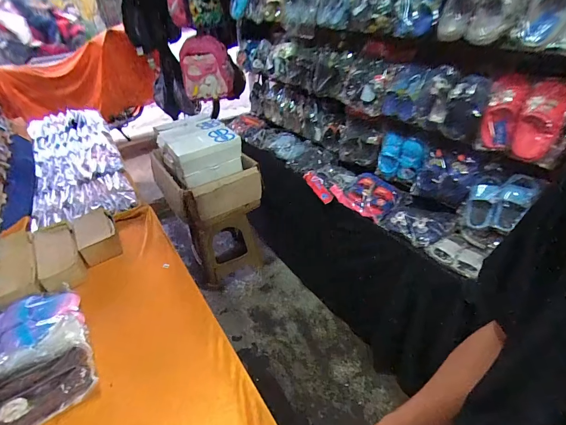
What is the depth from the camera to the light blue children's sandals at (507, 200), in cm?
94.2
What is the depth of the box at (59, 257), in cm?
105.6
